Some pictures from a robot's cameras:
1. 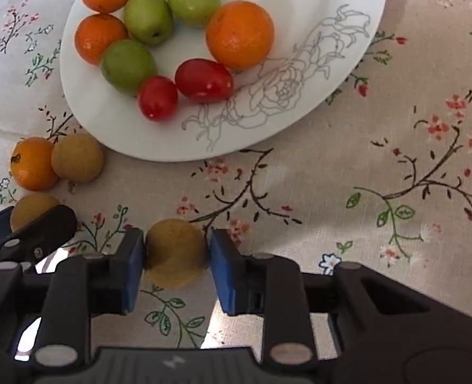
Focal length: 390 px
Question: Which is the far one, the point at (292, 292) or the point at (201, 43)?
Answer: The point at (201, 43)

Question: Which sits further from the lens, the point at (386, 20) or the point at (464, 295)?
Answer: The point at (386, 20)

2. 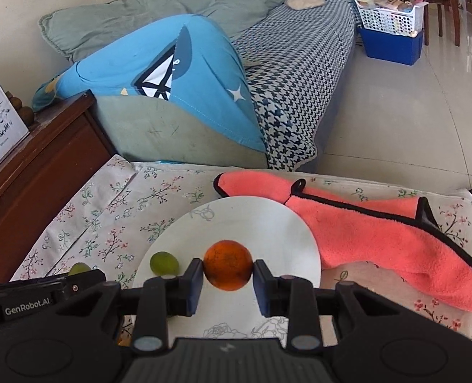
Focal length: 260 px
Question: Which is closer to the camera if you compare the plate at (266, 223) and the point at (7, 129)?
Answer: The plate at (266, 223)

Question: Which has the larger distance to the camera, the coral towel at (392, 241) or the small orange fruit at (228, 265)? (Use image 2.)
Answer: The coral towel

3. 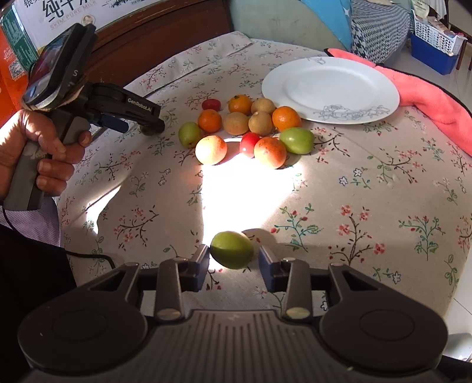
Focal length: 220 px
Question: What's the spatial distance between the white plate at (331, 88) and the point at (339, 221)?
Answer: 210mm

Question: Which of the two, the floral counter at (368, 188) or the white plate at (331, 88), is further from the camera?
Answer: The white plate

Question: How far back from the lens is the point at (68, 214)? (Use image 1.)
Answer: 184mm

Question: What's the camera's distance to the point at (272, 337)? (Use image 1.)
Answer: 69mm

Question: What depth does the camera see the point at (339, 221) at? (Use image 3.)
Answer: 173mm

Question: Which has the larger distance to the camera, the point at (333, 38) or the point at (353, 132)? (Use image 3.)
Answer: The point at (333, 38)

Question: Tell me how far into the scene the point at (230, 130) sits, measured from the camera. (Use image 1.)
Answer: 174mm

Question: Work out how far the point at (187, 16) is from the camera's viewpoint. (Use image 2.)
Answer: 291mm

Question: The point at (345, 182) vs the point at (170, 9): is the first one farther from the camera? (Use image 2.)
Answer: Nope

